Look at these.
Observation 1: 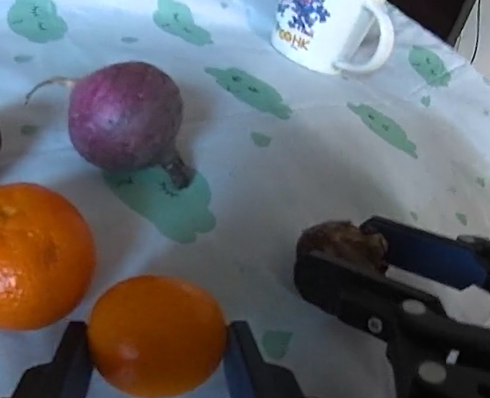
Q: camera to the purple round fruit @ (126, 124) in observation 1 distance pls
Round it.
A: About 0.15m
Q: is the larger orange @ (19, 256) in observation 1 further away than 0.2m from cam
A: No
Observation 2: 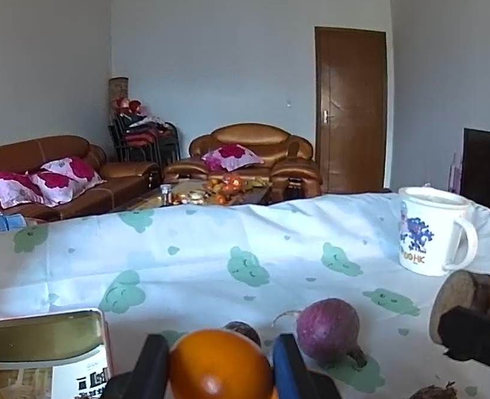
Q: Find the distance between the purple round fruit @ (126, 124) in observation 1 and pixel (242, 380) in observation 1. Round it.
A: About 0.10m
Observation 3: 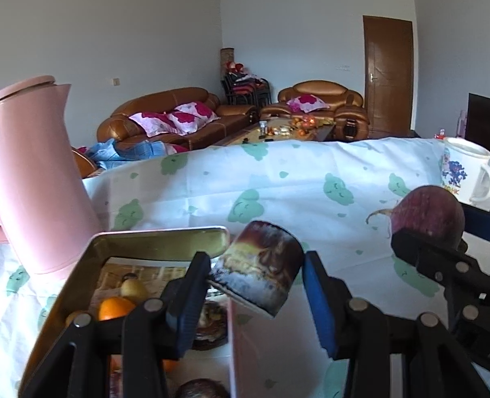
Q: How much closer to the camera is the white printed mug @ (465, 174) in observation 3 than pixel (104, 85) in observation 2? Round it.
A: 3.98m
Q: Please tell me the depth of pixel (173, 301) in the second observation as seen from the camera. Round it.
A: About 0.35m
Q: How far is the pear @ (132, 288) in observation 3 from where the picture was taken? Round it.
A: About 0.19m
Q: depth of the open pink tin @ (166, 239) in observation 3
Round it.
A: About 0.24m
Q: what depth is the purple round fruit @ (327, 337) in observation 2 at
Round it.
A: About 0.24m
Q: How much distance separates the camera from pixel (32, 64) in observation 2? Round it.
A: About 2.96m
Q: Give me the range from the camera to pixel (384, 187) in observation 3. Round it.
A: About 0.37m
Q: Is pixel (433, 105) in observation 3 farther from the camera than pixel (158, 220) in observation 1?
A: Yes
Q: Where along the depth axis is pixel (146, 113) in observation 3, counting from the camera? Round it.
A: About 2.32m
